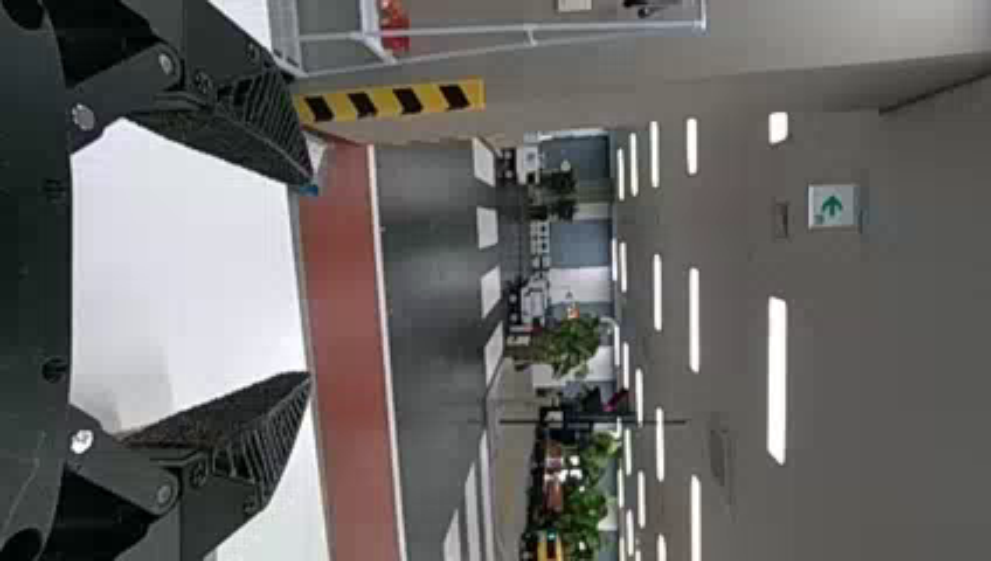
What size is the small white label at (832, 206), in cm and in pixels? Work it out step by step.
Real size ≈ 23.5 cm
Opposite edges: (809, 206), (856, 206)
Apparent size = 856 − 809 = 47 px
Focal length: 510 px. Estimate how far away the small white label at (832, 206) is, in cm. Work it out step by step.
Depth = focal length × real size / apparent size = 510 × 23.5 / 47 = 255.0 cm
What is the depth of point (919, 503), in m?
2.381
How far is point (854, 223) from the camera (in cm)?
268.3
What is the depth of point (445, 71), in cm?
198.0
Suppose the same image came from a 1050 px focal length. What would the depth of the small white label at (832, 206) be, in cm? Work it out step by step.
Depth = focal length × real size / apparent size = 1050 × 23.5 / 47 = 525.0 cm
